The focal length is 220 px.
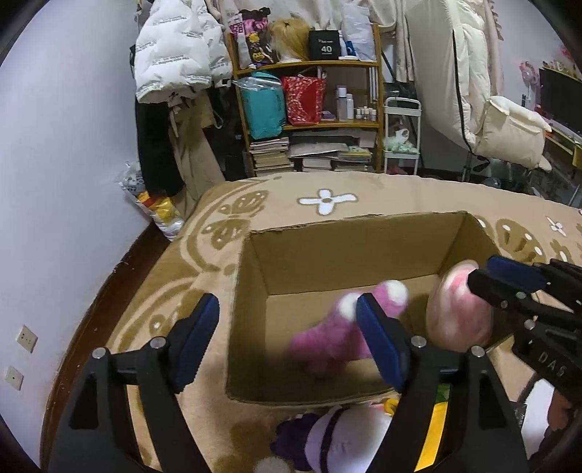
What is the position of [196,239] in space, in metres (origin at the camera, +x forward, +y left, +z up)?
(0.412, 0.178, -0.003)

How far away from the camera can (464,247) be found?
203 millimetres

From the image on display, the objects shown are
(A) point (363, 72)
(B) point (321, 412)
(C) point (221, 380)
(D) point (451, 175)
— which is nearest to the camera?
(B) point (321, 412)

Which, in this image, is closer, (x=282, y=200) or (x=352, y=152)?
(x=282, y=200)

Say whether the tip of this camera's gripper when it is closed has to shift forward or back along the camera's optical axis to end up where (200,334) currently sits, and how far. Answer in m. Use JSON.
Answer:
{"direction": "back", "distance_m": 0.047}

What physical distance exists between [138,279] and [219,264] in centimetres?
98.3

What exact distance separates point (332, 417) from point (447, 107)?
1002mm

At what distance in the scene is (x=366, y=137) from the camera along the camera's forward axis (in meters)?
1.075

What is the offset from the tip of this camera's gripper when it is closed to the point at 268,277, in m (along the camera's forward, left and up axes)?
(0.116, 0.022, -0.009)

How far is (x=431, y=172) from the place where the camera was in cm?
127.7

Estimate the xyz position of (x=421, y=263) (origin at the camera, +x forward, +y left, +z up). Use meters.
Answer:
(0.246, -0.167, -0.033)

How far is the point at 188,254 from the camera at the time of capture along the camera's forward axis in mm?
378

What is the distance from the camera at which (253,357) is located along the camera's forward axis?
0.171m

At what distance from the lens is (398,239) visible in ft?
0.706

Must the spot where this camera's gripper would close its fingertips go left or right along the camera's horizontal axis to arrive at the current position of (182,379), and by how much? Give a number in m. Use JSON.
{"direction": "left", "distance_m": 0.036}

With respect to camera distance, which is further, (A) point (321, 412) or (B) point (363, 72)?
(B) point (363, 72)

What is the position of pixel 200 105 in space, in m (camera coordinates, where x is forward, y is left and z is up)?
(0.889, 0.422, 0.637)

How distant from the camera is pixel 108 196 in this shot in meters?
0.808

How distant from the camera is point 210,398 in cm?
18.1

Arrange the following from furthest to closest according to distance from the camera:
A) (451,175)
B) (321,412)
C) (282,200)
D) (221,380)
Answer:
(451,175)
(282,200)
(221,380)
(321,412)

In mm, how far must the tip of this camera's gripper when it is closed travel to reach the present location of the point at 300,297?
144

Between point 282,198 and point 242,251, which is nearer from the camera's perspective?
point 242,251

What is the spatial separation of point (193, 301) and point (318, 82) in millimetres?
1032

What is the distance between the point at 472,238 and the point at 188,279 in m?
0.392

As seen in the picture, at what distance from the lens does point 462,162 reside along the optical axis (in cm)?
119.0

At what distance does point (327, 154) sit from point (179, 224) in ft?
2.823

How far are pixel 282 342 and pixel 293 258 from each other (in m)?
0.095
